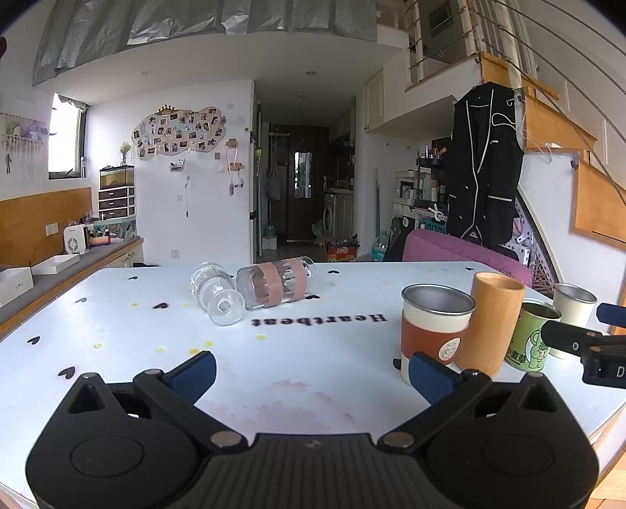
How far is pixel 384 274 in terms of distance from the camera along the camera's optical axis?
28.04 inches

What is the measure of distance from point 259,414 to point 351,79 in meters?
2.700

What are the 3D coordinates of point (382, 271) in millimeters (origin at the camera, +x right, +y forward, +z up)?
(179, 731, 35)

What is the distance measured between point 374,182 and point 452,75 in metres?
1.511

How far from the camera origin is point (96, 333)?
1.240 ft

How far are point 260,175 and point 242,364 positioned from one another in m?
4.071

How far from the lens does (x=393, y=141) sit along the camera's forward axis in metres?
2.390

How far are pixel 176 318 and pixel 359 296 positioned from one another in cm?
34.5

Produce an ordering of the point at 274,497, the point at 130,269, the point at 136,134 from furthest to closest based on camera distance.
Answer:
1. the point at 136,134
2. the point at 130,269
3. the point at 274,497

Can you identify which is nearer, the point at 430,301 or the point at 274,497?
the point at 274,497

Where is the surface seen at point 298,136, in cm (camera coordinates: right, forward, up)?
(-21.5, 421.3, 236.8)

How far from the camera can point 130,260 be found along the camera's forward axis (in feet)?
7.276

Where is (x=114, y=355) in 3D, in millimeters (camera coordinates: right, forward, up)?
(-276, 332, -97)

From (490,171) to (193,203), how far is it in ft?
7.745

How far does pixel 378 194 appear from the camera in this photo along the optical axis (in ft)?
8.291

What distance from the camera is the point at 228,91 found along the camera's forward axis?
2.142m

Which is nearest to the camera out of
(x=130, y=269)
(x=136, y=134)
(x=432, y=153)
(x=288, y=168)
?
(x=130, y=269)

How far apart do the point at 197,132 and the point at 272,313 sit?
2.453 metres

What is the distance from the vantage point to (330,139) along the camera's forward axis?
166.85 inches

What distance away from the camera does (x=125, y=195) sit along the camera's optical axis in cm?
218.5

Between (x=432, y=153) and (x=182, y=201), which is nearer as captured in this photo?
(x=432, y=153)

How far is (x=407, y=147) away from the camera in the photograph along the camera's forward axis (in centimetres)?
242.4

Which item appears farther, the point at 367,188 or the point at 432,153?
the point at 367,188
